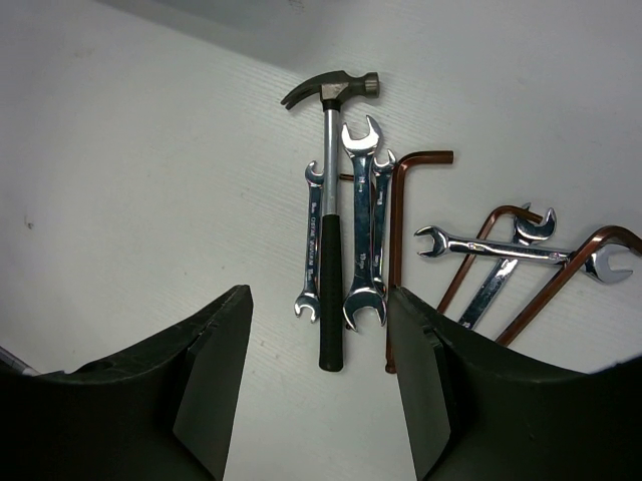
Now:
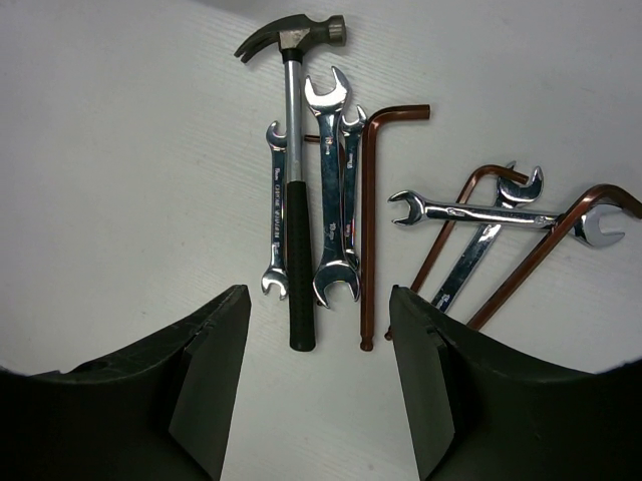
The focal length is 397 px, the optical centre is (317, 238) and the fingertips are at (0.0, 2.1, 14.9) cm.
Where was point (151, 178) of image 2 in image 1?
[198, 207]
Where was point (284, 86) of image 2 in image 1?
[323, 130]
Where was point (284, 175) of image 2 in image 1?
[320, 209]
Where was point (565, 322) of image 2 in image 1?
[578, 352]
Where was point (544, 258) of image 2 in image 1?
[557, 291]
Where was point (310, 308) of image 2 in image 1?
[339, 331]
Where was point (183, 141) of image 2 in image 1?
[229, 176]
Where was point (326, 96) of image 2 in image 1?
[360, 141]
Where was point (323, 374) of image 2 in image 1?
[349, 394]
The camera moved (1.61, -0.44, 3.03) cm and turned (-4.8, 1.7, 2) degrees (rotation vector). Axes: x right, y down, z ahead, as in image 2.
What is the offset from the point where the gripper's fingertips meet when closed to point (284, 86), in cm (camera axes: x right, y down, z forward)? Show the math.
Same point in image 1: (323, 130)
Lens distortion: small
Without the rotation = (323, 130) rotated by (4.8, -1.7, -2) degrees = (307, 93)
Shift in x = 307 - 284 = 23 px
Pixels from centre = 307 - 317 = -10 px
Depth = (focal length * move right - pixels from centre * move ahead) / shift = (397 * 1.61 - (-10) * 3.03) / 23 = (639.17 - (-30.3)) / 23 = 669.47 / 23 = 29.1 cm
Right of the camera ≈ -2.4 cm
Down from the camera ≈ -11.3 cm
From the fingertips = (right, down, depth) - fingertips = (-2.4, -11.3, 29.1) - (0.0, 2.1, 14.9) = (-2.4, -13.4, 14.2) cm
Would closing now pinch that exact spot? no
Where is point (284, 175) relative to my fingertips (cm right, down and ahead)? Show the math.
Same point in image 1: (320, 209)
Lens distortion: small
Without the rotation = (320, 209) rotated by (4.8, -1.7, -2) degrees = (307, 175)
Shift in x = 307 - 284 = 23 px
Pixels from centre = 307 - 317 = -10 px
Depth = (focal length * move right - pixels from centre * move ahead) / shift = (397 * 1.61 - (-10) * 3.03) / 23 = (639.17 - (-30.3)) / 23 = 669.47 / 23 = 29.1 cm
Right of the camera = (x - centre x) * depth / focal length = (284 - 317) * 29.1 / 397 = -2.4 cm
Down from the camera = (y - centre y) * depth / focal length = (175 - 238) * 29.1 / 397 = -4.6 cm
From the fingertips = (right, down, depth) - fingertips = (-2.4, -4.6, 29.1) - (0.0, 2.1, 14.9) = (-2.4, -6.7, 14.2) cm
Would closing now pinch that exact spot? no
